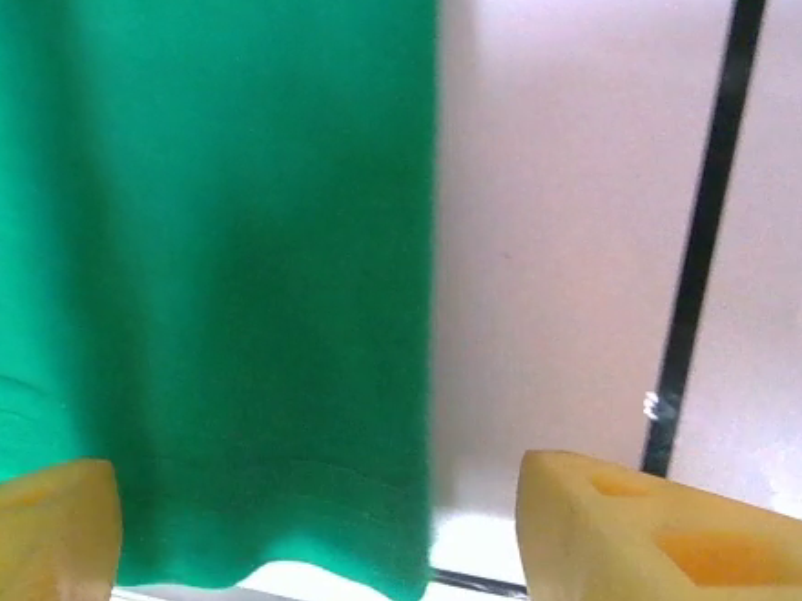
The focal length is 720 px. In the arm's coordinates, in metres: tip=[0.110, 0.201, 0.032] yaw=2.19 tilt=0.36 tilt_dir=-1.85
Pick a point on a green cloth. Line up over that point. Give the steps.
Green cloth: at (75, 53)
Going straight down, the gripper lands at: (344, 426)
Gap right in the image ≈ -0.038 m
Gap up in the image ≈ 0.058 m
Image right, in the arm's axes = (cos(yaw), sin(yaw)) = (cos(2.19), sin(2.19)) = (-0.580, 0.814)
Image up, in the arm's axes = (-sin(yaw), cos(yaw)) = (-0.814, -0.580)
Move = gap right × image right + gap up × image up = -0.038 × (-0.580, 0.814) + 0.058 × (-0.814, -0.580) = (-0.025, -0.065) m
New position = tip + move = (0.110, 0.201) + (-0.025, -0.065) = (0.085, 0.136) m
Length of the move = √((-0.025)² + (-0.065)²) = 0.070 m
Already lined up (within 0.02 m)? 0.070 ≥ 0.02, so no
